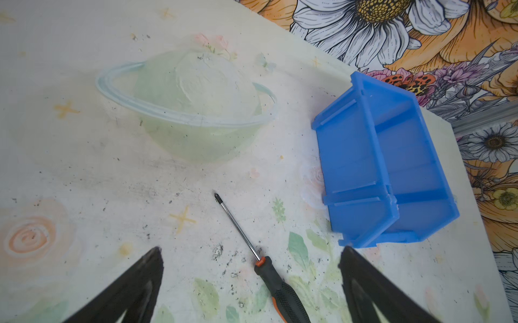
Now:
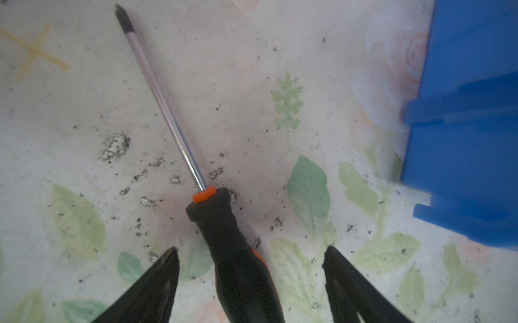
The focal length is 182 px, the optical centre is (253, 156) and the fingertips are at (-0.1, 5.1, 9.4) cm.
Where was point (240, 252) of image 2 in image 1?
[282, 283]
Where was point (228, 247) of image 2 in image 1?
[275, 282]
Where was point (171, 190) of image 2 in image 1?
[242, 265]
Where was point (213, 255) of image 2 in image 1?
[270, 289]
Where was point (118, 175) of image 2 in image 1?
[220, 265]
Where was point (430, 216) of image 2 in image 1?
[344, 243]
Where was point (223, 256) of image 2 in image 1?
[275, 288]
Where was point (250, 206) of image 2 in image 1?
[276, 262]
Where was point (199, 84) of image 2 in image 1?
[245, 212]
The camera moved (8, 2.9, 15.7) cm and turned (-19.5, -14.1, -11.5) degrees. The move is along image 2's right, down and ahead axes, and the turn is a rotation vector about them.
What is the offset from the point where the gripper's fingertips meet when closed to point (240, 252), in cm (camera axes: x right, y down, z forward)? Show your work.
Same point in image 1: (282, 283)
Lens distortion: small, but non-square pixels can throw off triangulation
Depth ≈ 9.8 cm
Right of the camera ≈ -0.7 cm
Down from the camera ≈ 4.9 cm
From the fingertips = (right, down, depth) − fingertips = (-0.7, 4.9, 9.8) − (-0.1, 5.1, 9.4) = (-0.6, -0.2, 0.4) cm
Between the fingers? yes
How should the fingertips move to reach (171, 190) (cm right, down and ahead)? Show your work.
Same point in image 1: (242, 265)
Lens distortion: small
Corrected for the turn = (242, 265) rotated by (19.5, 14.1, 11.5) degrees = (273, 194)
Disparity in x = 273 − 171 = 102 px
Pixels from centre = 273 − 253 = 20 px
Depth = (focal length × move right − pixels from centre × move ahead) / disparity = (182 × 8 − 20 × 15.7) / 102 = (1456 − 314) / 102 = 1142 / 102 = 11.2 cm
Right of the camera = (x − centre x) × depth / focal length = (171 − 253) × 11.2 / 182 = -5.0 cm
Down from the camera = (y − centre y) × depth / focal length = (190 − 156) × 11.2 / 182 = 2.1 cm
From the fingertips = (right, down, depth) − fingertips = (-5.0, 2.1, 11.2) − (-0.1, 5.1, 9.4) = (-4.9, -3.0, 1.8) cm
Between the fingers? no
